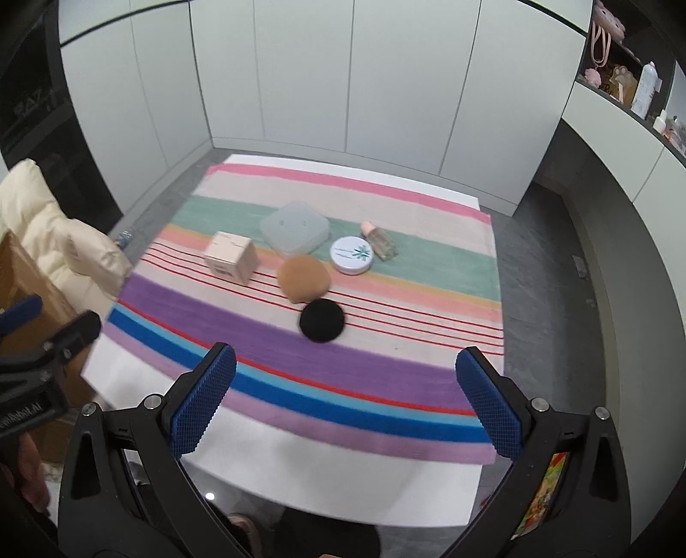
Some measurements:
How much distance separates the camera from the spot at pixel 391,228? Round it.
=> 40 cm.
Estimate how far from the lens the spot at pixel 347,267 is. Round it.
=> 34 cm.
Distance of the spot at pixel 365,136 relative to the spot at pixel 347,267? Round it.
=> 100 cm.
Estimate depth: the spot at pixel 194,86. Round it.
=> 104 cm.
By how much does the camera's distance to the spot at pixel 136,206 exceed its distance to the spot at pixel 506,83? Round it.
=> 35 cm.
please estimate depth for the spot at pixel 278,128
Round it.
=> 121 cm.
